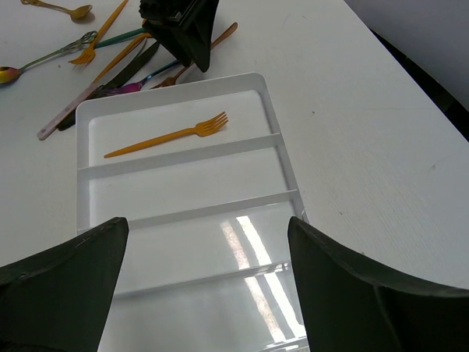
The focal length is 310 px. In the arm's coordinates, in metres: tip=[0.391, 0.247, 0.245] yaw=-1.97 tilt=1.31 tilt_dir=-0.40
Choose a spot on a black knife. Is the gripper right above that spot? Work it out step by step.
Black knife: at (139, 62)
Going straight down, the gripper lands at: (217, 286)
Gap right in the image ≈ -0.128 m
Gap up in the image ≈ 0.342 m
Image right, in the arm's axes = (cos(yaw), sin(yaw)) = (cos(-1.97), sin(-1.97)) = (-0.389, -0.921)
Image up, in the arm's axes = (-sin(yaw), cos(yaw)) = (0.921, -0.389)
Move = gap right · image right + gap up · image up = -0.128 · (-0.389, -0.921) + 0.342 · (0.921, -0.389) = (0.365, -0.015) m
Goal = tip + move = (0.391, 0.247) + (0.365, -0.015) = (0.756, 0.232) m
Distance to move = √(0.365² + (-0.015)²) = 0.365 m
Lined up (within 0.02 m)? 0.365 ≥ 0.02, so no
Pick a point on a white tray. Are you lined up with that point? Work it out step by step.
White tray: at (205, 304)
Going straight down, the gripper lands at: (217, 286)
Gap right in the image ≈ -0.013 m
Gap up in the image ≈ -0.020 m
Image right, in the arm's axes = (cos(yaw), sin(yaw)) = (cos(-1.97), sin(-1.97)) = (-0.389, -0.921)
Image up, in the arm's axes = (-sin(yaw), cos(yaw)) = (0.921, -0.389)
Move = gap right · image right + gap up · image up = -0.013 · (-0.389, -0.921) + (-0.020) · (0.921, -0.389) = (-0.013, 0.020) m
Goal = tip + move = (0.391, 0.247) + (-0.013, 0.020) = (0.378, 0.267) m
Distance to move = √((-0.013)² + 0.020²) = 0.024 m
Lined up (within 0.02 m)? 0.024 ≥ 0.02, so no
